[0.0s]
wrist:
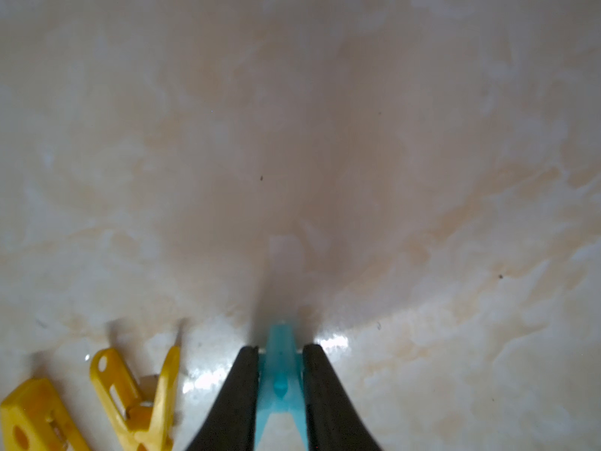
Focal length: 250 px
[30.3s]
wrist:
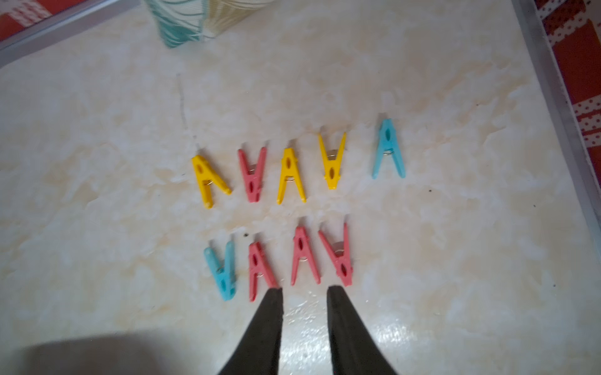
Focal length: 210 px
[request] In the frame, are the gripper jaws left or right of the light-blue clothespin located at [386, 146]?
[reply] Left
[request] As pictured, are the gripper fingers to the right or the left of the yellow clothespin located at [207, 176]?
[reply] Right
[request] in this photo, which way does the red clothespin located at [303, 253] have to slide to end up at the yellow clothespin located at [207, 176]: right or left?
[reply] Left
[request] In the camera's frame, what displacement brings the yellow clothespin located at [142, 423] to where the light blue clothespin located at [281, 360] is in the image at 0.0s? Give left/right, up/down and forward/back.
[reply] Right: 5.4 centimetres, up: 2.9 centimetres, back: 1.3 centimetres
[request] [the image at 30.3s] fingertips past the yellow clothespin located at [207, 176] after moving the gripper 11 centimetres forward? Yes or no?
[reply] No
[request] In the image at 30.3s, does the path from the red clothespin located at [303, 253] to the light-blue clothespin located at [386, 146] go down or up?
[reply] Up
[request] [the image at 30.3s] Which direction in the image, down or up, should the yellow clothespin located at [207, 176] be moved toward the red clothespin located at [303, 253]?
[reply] Down
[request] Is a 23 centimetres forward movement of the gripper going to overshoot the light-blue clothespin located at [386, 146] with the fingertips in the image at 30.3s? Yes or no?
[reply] Yes
